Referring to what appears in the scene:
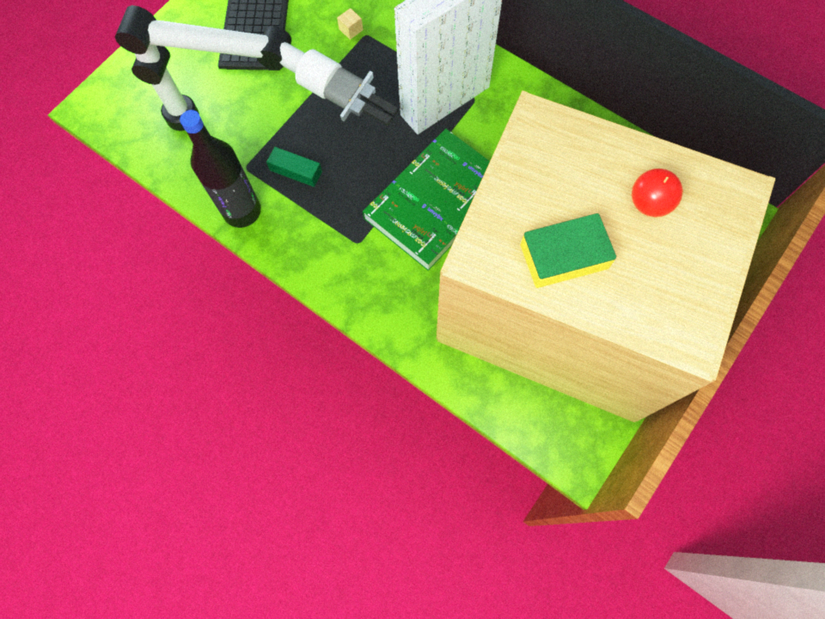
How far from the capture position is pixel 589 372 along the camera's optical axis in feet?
3.301

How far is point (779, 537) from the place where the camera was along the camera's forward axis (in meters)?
1.757

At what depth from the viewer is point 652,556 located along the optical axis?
1.747 m

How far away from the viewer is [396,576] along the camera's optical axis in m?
1.741

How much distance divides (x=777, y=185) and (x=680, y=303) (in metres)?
0.703

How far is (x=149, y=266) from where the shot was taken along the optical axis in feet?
6.683

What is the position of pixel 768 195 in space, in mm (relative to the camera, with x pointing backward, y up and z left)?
(-920, 158, -495)

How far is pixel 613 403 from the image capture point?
3.605 ft

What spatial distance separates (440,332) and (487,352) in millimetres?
87

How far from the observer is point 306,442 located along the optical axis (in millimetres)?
1857

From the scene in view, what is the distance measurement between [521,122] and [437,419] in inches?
42.58

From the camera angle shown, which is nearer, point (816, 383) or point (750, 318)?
point (750, 318)

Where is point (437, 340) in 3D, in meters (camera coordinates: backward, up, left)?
(-1.196, -0.057, -0.046)

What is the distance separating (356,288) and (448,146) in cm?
33.3

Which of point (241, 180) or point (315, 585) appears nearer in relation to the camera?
point (241, 180)

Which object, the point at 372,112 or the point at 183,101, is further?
the point at 183,101

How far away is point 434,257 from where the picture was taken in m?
1.217
